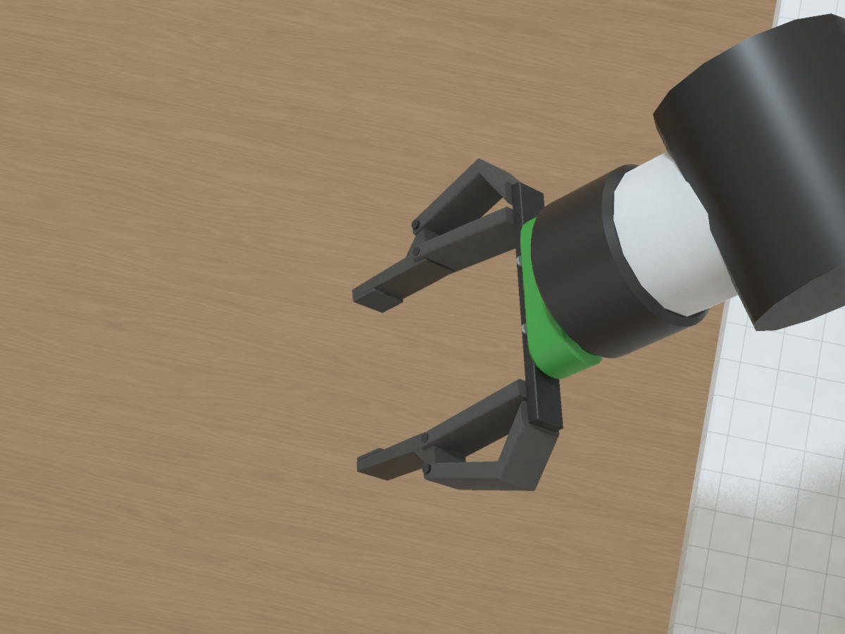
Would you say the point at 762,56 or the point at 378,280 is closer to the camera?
the point at 762,56

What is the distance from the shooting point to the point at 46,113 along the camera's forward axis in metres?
1.837

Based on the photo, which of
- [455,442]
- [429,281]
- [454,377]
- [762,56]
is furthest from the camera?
[454,377]

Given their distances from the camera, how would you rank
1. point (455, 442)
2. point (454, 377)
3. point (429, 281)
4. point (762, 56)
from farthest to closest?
point (454, 377)
point (429, 281)
point (455, 442)
point (762, 56)

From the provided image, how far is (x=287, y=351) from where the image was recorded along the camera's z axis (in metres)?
1.762

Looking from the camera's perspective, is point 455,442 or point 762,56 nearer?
point 762,56

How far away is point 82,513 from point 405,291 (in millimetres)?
952

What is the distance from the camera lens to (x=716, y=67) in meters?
0.653

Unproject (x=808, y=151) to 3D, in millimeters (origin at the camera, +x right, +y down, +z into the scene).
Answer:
(143, -62, 636)

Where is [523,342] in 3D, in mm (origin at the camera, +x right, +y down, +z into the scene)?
(45, 11, 757)

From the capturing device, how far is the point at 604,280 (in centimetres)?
70.2

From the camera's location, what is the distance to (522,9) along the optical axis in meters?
1.868

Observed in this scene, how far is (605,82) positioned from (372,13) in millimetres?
265

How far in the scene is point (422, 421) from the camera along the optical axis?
5.710 feet

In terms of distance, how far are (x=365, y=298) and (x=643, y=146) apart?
40.25 inches

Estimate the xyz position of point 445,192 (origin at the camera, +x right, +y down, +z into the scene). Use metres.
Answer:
(0.011, -0.060, 0.821)

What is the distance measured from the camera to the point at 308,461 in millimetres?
1730

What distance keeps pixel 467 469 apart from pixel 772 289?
175mm

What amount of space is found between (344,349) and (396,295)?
0.913m

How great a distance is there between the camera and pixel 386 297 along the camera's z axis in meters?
0.850

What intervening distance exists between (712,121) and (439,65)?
121.4cm

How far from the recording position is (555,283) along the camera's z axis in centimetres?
71.6

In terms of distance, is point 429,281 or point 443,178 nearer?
point 429,281
